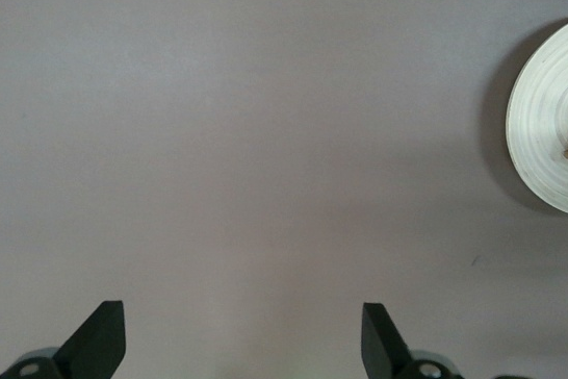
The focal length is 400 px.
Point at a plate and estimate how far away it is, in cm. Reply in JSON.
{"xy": [554, 81], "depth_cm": 56.6}
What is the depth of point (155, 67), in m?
0.611
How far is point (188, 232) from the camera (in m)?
0.657
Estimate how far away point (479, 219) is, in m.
0.637
